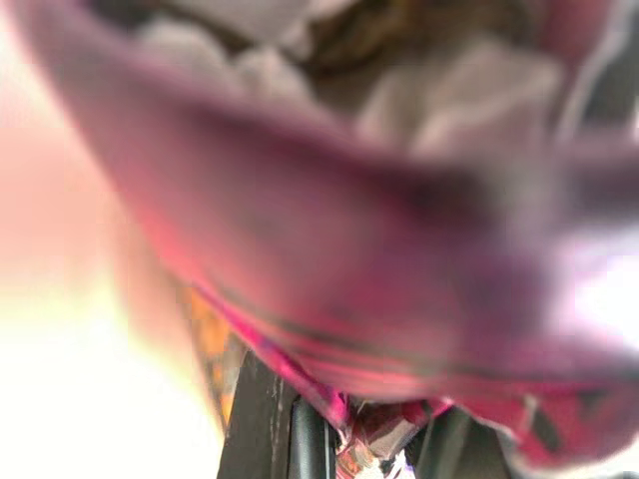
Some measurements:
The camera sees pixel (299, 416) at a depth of 6.7 cm.
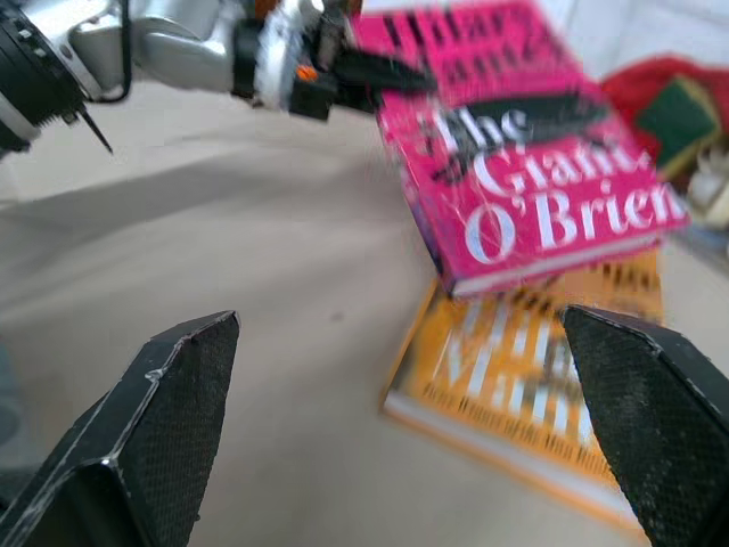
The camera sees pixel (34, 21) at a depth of 24.3 cm.
